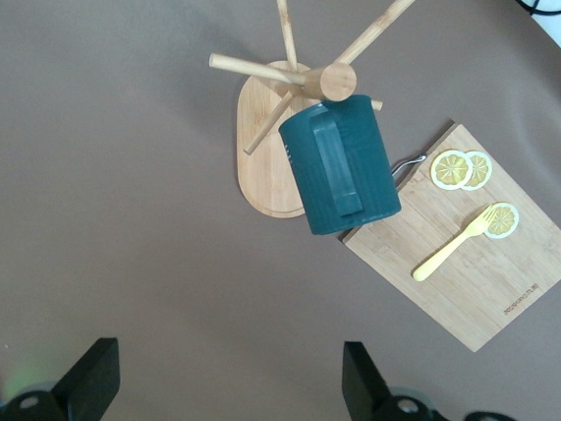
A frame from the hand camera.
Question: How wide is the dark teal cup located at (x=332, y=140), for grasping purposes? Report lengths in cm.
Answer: 7.1 cm or so.

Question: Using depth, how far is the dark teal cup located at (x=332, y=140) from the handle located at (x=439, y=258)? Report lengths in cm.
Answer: My estimate is 41.5 cm.

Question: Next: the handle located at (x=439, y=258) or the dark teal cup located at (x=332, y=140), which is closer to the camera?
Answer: The nearer one is the dark teal cup.

